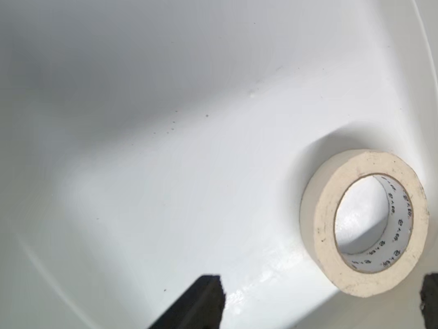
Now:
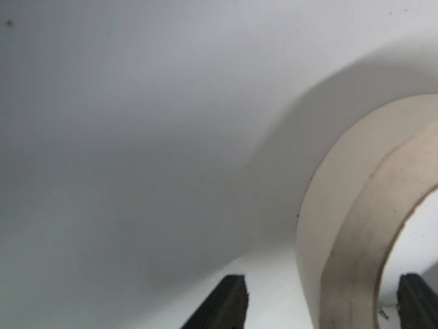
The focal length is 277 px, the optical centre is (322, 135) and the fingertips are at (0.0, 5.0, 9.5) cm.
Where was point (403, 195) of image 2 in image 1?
[344, 182]
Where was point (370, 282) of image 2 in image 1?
[332, 215]
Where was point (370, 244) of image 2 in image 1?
[332, 199]
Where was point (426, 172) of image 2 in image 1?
[352, 174]
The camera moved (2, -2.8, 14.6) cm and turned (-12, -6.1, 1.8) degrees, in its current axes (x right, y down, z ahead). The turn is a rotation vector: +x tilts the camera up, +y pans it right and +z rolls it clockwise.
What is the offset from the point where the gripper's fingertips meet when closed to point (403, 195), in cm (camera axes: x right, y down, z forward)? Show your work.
Match in image 1: (344, 182)
Lens distortion: small, but non-square pixels can throw off triangulation
Depth by eye ≈ 7.6 cm
Right of the camera = (x - centre x) × depth / focal length = (403 - 322) × 7.6 / 277 = 2.2 cm
Down from the camera = (y - centre y) × depth / focal length = (195 - 135) × 7.6 / 277 = 1.6 cm
Offset = (right, down, depth) - fingertips = (2.2, 1.6, 7.6) - (0.0, 5.0, 9.5) = (2.2, -3.4, -1.9) cm
Between the fingers? no
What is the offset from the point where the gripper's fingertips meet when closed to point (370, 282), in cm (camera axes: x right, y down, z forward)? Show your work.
Match in image 1: (332, 215)
Lens distortion: small
With the camera's turn undone = (332, 215) rotated by (12, 6.1, -1.8) degrees = (362, 155)
Disparity in y = 155 - 282 = -127 px
Pixels from centre = 155 - 135 = 20 px
Depth = (focal length × move down - pixels from centre × move ahead) / disparity = (277 × (-2.8) - 20 × 14.6) / (-127) = (-775.6 - 292) / (-127) = -1067.6 / (-127) = 8.4 cm
Right of the camera ≈ 1.5 cm
Down from the camera ≈ 4.2 cm
Offset = (right, down, depth) - fingertips = (1.5, 4.2, 8.4) - (0.0, 5.0, 9.5) = (1.5, -0.8, -1.1) cm
Between the fingers? maybe
